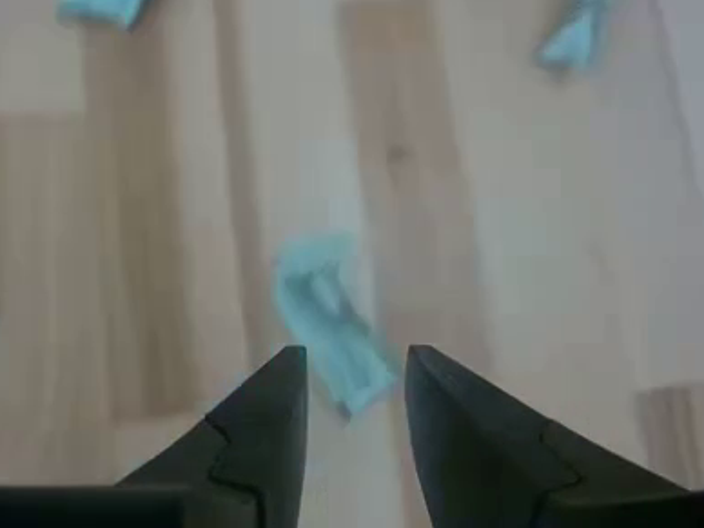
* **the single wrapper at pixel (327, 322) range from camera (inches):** 7.3
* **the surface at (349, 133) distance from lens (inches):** 8.1
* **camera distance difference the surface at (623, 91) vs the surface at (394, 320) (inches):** 1.4
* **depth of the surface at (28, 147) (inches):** 7.1
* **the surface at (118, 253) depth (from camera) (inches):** 7.2
